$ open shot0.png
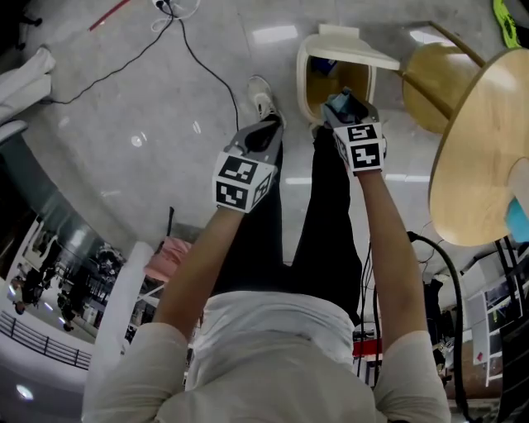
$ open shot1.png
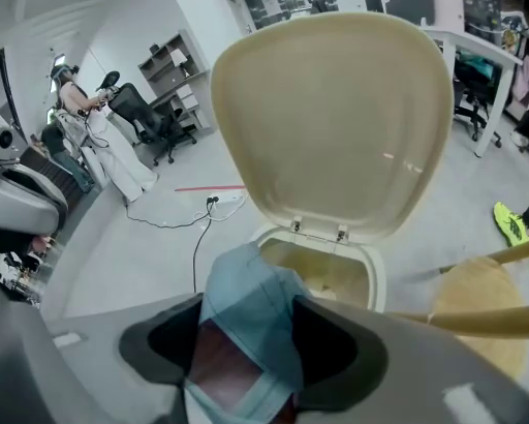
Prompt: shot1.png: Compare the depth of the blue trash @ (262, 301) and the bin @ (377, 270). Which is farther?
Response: the bin

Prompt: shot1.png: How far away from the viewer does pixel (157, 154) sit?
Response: roughly 181.2 centimeters

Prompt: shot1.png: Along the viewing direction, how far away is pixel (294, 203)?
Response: roughly 20.9 centimeters

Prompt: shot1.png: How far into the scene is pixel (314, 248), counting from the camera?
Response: roughly 22.8 centimeters

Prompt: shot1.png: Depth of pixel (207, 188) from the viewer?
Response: roughly 104.8 centimeters

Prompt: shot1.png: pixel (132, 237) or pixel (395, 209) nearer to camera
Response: pixel (395, 209)

